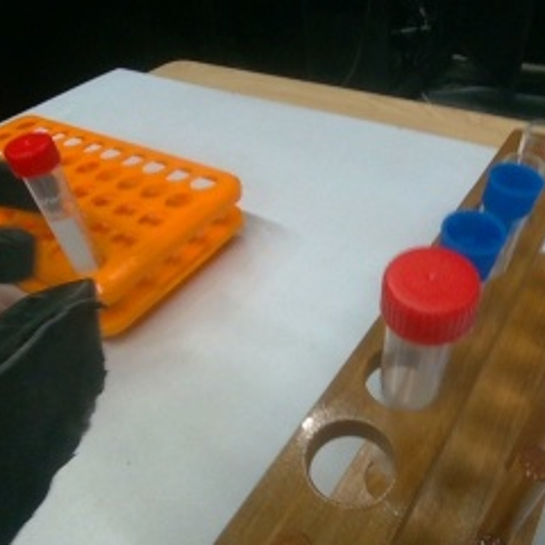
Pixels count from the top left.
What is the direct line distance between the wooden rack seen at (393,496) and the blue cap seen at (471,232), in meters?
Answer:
~0.068 m
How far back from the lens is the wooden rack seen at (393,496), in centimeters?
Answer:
Roughly 11.8 cm from the viewpoint.
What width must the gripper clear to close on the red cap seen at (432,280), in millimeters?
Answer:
Maybe 19 mm.
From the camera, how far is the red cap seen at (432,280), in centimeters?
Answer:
The camera is 10.6 cm from the red cap seen at (432,280).
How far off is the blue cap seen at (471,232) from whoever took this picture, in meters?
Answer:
Roughly 0.127 m from the viewpoint.
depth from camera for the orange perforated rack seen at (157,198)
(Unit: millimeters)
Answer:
Depth: 299 mm.
